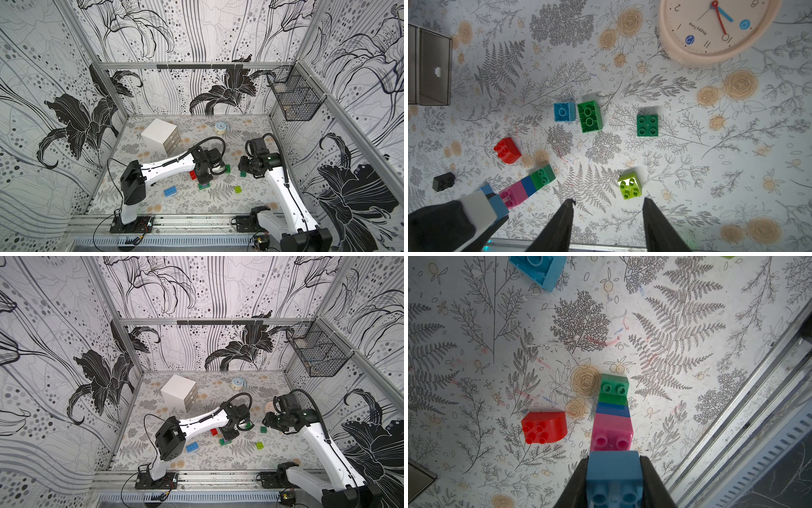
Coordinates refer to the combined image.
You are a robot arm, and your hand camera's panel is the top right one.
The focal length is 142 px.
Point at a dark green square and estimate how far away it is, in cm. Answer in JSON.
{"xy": [647, 125], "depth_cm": 21.6}
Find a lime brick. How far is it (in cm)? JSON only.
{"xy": [629, 185], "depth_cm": 23.0}
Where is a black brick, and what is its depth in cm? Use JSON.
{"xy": [443, 181], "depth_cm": 36.0}
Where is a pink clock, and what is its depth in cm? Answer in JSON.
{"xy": [713, 28], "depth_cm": 17.4}
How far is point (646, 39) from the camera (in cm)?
22.1
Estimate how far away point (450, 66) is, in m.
0.337
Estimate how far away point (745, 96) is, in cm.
19.6
